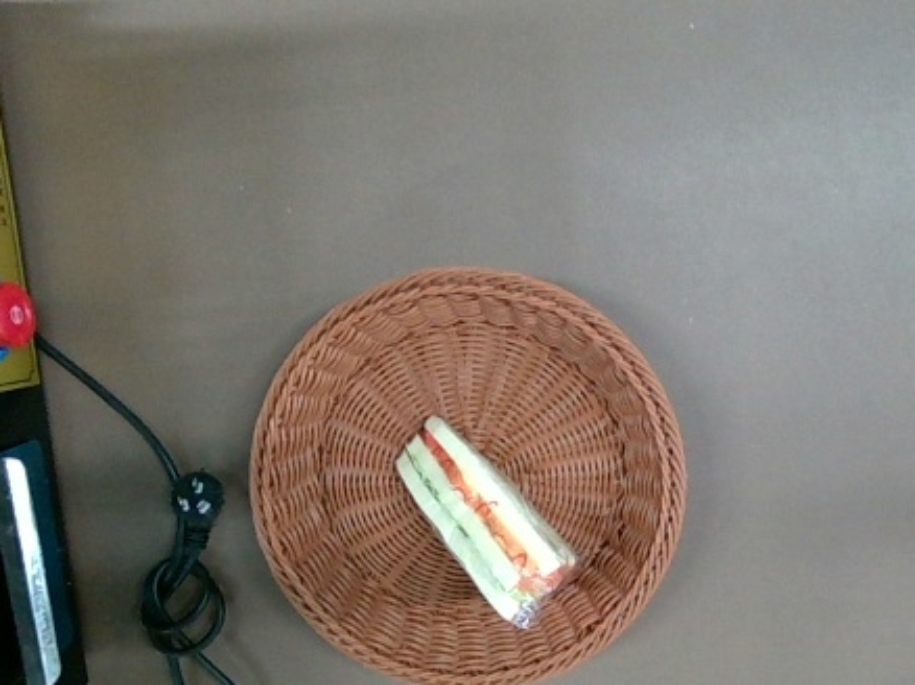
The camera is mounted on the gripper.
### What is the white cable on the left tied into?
The cable is black, not white, and it is looped into a knot.

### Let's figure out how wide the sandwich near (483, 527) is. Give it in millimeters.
57 mm

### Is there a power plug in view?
Yes, there is.

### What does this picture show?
A wrapped sandwich lies in a round brown wicker basket on a grey surface, with a black power cord and part of a dark device to the left.

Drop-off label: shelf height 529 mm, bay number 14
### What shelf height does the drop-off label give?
529 mm

